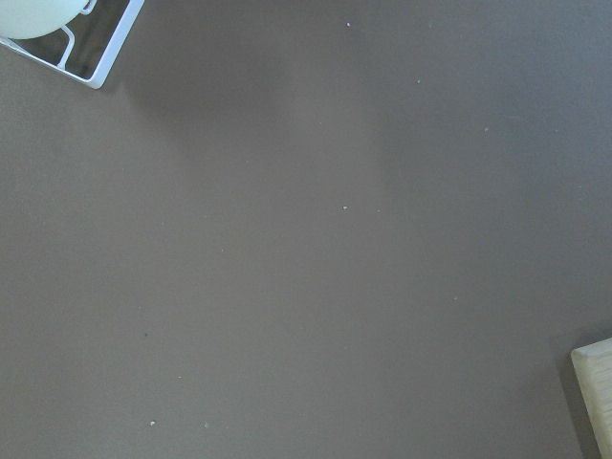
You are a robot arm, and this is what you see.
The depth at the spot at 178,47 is 12.8 inches.
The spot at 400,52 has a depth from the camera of 12.8 inches.
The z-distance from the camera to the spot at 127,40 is 12.8 inches.
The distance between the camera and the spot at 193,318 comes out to 12.6 inches.
